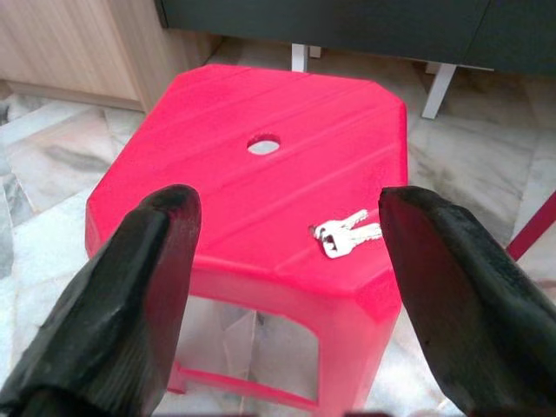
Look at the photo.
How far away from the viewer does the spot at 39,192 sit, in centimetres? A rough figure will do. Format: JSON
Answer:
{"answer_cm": 89}
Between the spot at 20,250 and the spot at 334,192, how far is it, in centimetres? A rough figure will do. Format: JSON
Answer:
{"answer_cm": 81}
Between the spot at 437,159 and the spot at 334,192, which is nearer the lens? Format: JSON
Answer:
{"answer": "spot at 334,192"}
